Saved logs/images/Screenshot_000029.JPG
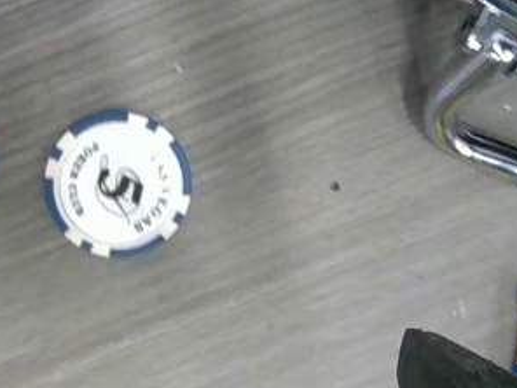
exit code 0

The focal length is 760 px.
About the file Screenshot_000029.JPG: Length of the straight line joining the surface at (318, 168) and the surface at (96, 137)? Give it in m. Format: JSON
{"result_m": 0.063}
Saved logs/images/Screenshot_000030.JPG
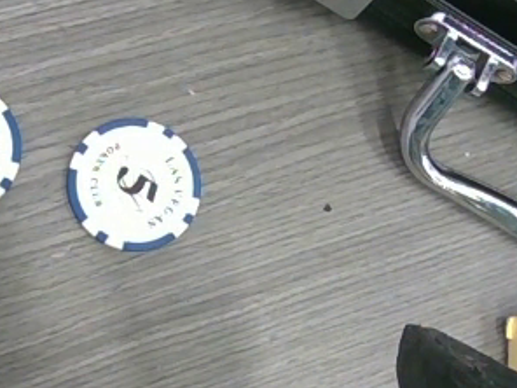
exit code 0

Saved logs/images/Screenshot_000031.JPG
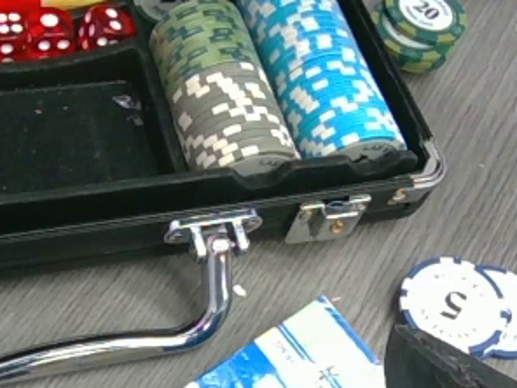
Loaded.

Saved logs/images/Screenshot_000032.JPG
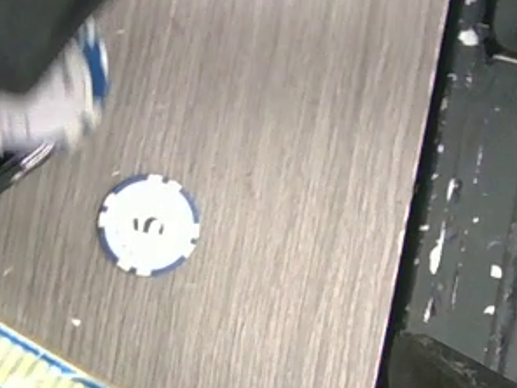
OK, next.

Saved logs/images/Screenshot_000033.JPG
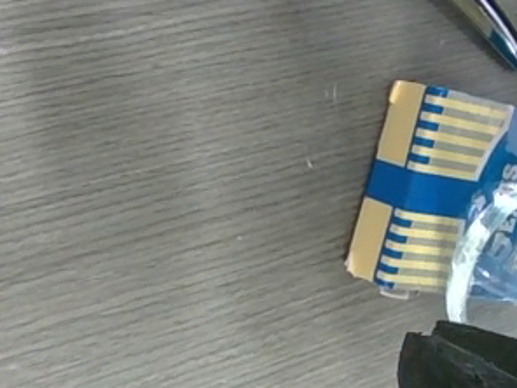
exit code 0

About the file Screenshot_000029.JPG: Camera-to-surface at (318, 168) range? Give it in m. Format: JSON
{"result_m": 0.219}
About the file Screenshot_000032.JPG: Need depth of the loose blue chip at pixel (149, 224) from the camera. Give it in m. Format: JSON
{"result_m": 0.299}
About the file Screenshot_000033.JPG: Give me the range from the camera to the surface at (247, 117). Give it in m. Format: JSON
{"result_m": 0.233}
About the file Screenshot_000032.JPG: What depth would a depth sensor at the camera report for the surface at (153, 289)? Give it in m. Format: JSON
{"result_m": 0.300}
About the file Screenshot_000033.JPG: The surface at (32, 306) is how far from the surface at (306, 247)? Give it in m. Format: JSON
{"result_m": 0.092}
